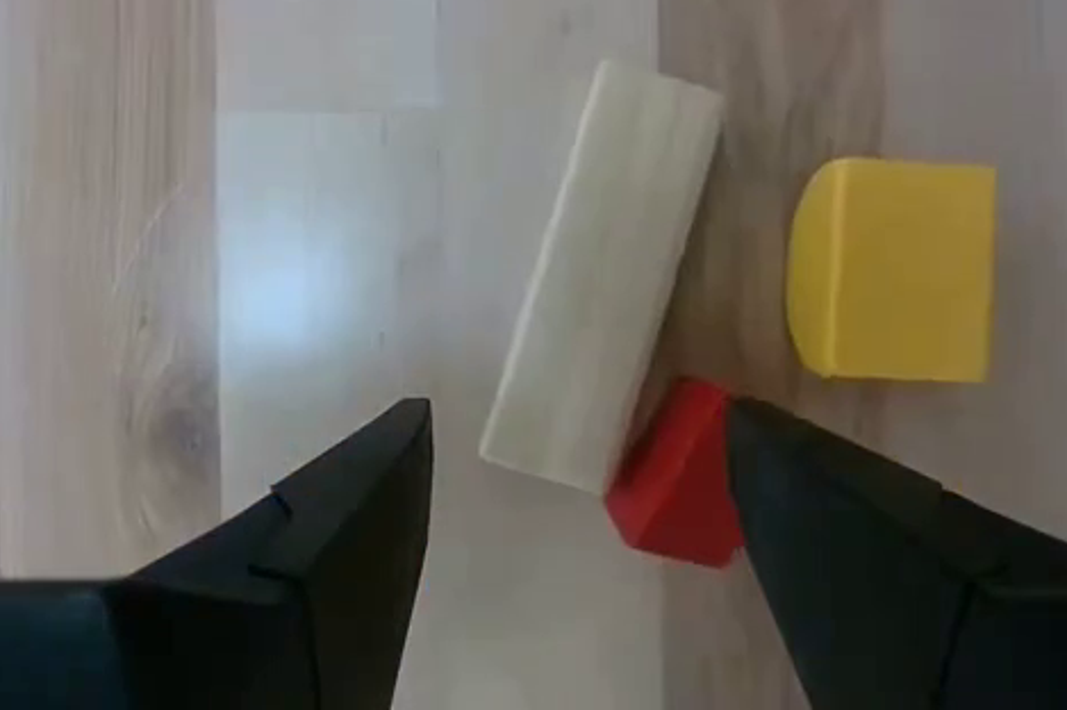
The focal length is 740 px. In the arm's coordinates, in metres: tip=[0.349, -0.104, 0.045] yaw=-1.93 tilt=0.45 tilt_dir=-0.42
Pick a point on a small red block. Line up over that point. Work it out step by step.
Small red block: at (672, 476)
Spot straight below the gripper: (562, 426)
Gap right in the picture ~ 0.018 m
Gap up in the picture ~ -0.008 m
Picture right, in the arm's axes = (cos(yaw), sin(yaw)) = (cos(-1.93), sin(-1.93)) = (-0.352, -0.936)
Picture up, in the arm's axes = (-sin(yaw), cos(yaw)) = (0.936, -0.352)
Move = gap right * picture right + gap up * picture up = 0.018 * (-0.352, -0.936) + (-0.008) * (0.936, -0.352) = (-0.014, -0.014) m
New position = tip + move = (0.349, -0.104) + (-0.014, -0.014) = (0.335, -0.118) m
Distance to move = sqrt((-0.014)**2 + (-0.014)**2) = 0.01980 m
Lined up to begin with (within 0.02 m)? 0.01980 < 0.02, so yes
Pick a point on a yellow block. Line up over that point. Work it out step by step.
Yellow block: at (895, 271)
Spot straight below the gripper: (562, 426)
Gap right in the picture ~ 0.057 m
Gap up in the picture ~ 0.027 m
Picture right, in the arm's axes = (cos(yaw), sin(yaw)) = (cos(-1.93), sin(-1.93)) = (-0.352, -0.936)
Picture up, in the arm's axes = (-sin(yaw), cos(yaw)) = (0.936, -0.352)
Move = gap right * picture right + gap up * picture up = 0.057 * (-0.352, -0.936) + 0.027 * (0.936, -0.352) = (0.005, -0.063) m
New position = tip + move = (0.349, -0.104) + (0.005, -0.063) = (0.354, -0.167) m
Distance to move = sqrt(0.005**2 + (-0.063)**2) = 0.063 m
Lined up to begin with (within 0.02 m)? 0.063 >= 0.02, so no
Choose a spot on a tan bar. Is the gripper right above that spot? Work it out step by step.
Tan bar: at (599, 281)
Spot straight below the gripper: (562, 426)
Gap right in the picture ~ 0.006 m
Gap up in the picture ~ 0.026 m
Picture right, in the arm's axes = (cos(yaw), sin(yaw)) = (cos(-1.93), sin(-1.93)) = (-0.352, -0.936)
Picture up, in the arm's axes = (-sin(yaw), cos(yaw)) = (0.936, -0.352)
Move = gap right * picture right + gap up * picture up = 0.006 * (-0.352, -0.936) + 0.026 * (0.936, -0.352) = (0.022, -0.015) m
New position = tip + move = (0.349, -0.104) + (0.022, -0.015) = (0.371, -0.119) m
Distance to move = sqrt(0.022**2 + (-0.015)**2) = 0.027 m
Lined up (within 0.02 m)? 0.027 >= 0.02, so no
